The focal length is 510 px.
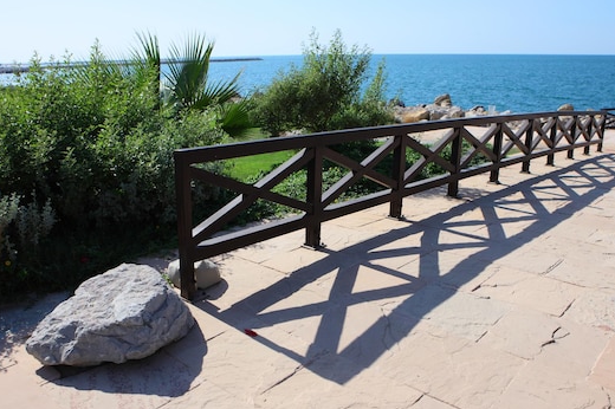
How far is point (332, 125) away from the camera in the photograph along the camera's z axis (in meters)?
11.0

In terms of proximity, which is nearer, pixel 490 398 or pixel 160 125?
pixel 490 398

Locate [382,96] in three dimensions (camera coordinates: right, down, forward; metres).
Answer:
(1.76, -2.53, 11.82)

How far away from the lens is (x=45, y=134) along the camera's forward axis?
189 inches

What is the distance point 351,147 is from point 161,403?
26.2 feet

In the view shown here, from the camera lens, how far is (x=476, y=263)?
4.81 metres

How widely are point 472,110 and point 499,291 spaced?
24277 mm

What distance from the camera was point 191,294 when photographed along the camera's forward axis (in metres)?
3.95

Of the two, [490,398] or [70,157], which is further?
[70,157]

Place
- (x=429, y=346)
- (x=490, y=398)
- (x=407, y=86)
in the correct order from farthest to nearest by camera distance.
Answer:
(x=407, y=86) > (x=429, y=346) > (x=490, y=398)

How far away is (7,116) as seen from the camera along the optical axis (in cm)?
494

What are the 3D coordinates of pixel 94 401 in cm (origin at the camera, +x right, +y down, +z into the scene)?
(-115, 106, 277)

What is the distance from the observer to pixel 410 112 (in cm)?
2046

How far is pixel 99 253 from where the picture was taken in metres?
4.72

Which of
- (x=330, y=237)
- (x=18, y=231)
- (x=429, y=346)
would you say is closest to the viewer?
(x=429, y=346)

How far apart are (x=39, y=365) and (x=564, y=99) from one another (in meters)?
55.6

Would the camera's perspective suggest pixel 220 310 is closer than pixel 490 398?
No

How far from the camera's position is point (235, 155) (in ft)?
13.3

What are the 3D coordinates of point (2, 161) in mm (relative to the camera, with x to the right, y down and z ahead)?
(-2789, -396, 4723)

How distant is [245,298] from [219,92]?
4546mm

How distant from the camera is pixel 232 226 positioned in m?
5.85

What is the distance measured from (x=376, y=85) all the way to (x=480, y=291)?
812cm

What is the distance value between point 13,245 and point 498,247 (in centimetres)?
452
